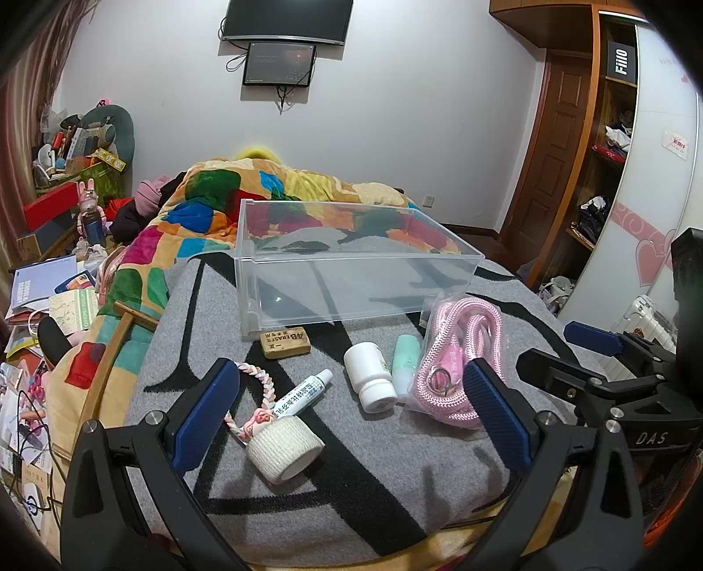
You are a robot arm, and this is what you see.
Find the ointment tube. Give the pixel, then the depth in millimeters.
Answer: (304, 392), 170 millimetres
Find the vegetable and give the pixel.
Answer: I don't see the vegetable anywhere in the frame.
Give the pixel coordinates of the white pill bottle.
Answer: (369, 375)
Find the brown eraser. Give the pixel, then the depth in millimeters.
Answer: (284, 341), 212 millimetres
